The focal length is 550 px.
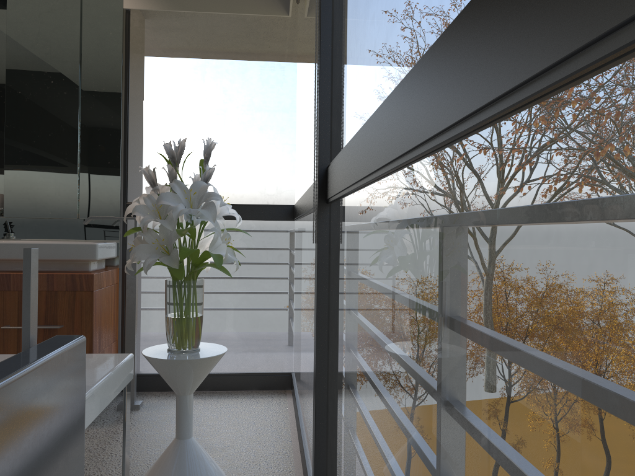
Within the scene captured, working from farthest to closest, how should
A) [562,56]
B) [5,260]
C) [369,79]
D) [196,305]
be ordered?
1. [5,260]
2. [196,305]
3. [369,79]
4. [562,56]

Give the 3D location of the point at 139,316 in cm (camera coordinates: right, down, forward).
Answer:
(-234, 110, 721)

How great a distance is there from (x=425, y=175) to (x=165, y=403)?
6.67 ft

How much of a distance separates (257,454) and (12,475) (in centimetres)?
164

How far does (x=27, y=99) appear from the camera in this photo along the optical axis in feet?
10.0

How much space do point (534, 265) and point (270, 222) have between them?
4.22 metres

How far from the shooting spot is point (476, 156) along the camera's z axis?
1631 mm

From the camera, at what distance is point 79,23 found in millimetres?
3074

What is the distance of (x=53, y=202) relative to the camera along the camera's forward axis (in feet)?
10.0

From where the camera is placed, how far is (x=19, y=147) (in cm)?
305

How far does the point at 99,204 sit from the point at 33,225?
378 millimetres

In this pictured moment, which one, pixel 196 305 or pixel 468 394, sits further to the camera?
pixel 196 305

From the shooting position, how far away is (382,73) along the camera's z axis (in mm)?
1644

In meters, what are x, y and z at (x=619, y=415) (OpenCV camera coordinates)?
(1.53, 0.93, 2.78)

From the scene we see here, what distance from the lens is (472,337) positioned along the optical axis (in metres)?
2.84

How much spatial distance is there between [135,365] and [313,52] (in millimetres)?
2498

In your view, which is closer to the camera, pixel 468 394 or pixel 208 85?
pixel 468 394

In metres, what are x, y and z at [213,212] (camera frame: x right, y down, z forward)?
(-0.35, -0.07, 1.85)

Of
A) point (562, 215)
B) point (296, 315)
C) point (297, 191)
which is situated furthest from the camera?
point (296, 315)

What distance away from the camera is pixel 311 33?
157 inches

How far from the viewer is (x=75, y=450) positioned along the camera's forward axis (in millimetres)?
986

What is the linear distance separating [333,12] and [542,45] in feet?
8.94

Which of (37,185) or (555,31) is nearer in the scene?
(555,31)
